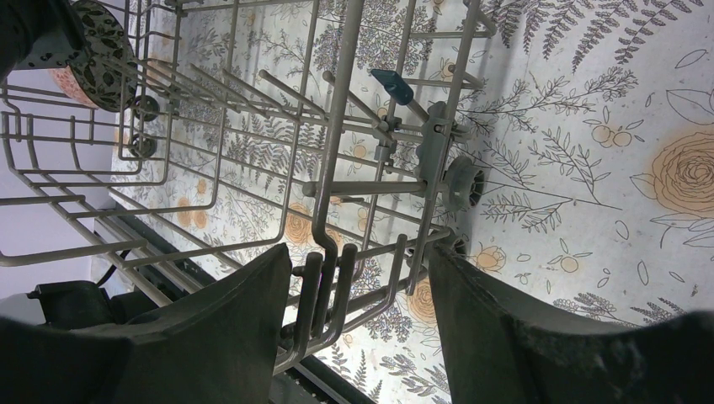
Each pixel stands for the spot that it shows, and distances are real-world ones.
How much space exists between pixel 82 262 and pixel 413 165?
72.1 cm

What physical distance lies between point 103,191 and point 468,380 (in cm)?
77.7

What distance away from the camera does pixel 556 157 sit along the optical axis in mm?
216

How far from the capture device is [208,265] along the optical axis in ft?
1.481

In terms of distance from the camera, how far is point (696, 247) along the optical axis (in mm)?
181

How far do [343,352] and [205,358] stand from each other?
0.895ft

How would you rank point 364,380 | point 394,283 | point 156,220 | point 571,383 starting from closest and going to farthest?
point 571,383, point 394,283, point 364,380, point 156,220

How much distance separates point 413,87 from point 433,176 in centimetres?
12.0

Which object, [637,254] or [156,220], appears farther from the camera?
[156,220]

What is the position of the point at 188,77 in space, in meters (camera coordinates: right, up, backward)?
(-0.221, 0.166, -0.464)

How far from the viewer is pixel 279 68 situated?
0.360m

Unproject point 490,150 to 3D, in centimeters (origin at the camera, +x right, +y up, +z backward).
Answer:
(8.6, 3.7, -24.0)

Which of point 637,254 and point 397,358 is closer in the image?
point 637,254

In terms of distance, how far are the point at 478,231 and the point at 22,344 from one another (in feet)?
0.784

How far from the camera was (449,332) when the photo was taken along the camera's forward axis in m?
0.115

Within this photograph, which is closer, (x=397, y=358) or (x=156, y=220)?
(x=397, y=358)

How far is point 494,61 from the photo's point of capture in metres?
0.236

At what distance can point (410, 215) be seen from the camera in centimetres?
27.8

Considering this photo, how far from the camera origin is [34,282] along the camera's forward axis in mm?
638

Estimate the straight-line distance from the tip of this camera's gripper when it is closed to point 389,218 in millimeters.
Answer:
142

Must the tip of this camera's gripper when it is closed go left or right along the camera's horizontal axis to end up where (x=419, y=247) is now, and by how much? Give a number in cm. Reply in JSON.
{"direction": "right", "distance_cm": 3.1}

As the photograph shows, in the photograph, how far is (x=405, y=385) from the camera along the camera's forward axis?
0.937 ft

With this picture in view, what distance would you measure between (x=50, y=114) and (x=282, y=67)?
47.9cm

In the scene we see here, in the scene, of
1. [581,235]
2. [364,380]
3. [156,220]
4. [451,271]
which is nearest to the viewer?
[451,271]

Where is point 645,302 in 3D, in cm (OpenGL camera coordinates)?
(15.3, -5.2, -19.4)

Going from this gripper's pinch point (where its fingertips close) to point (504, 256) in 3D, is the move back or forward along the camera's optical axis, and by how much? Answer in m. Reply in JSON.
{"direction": "forward", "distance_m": 0.087}

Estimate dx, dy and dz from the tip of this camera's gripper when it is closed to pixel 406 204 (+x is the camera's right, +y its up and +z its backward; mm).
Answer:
(36, 19, -130)
